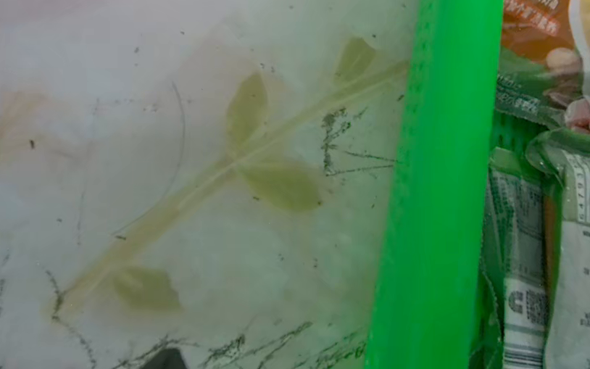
**How far does the camera sit from the surface at x=10, y=61?**
about 16.5cm

**What is the distance between the camera and the surface at x=451, y=349?**
about 9.0cm

**How far back from the lens is the surface at x=380, y=62?**
about 19.2cm

**How far does the camera sit from the surface at x=554, y=214?**
about 17.7cm

**How far does the camera sit from the surface at x=156, y=261?**
about 17.2cm

**Any idea how far the surface at x=10, y=61 is from the surface at x=554, y=214?**
about 18.7cm

**how far is the surface at x=552, y=96 from the surface at x=179, y=102 in real life**
about 14.9cm

**Estimate the distance from the camera to the surface at x=179, y=102.**
about 17.5cm

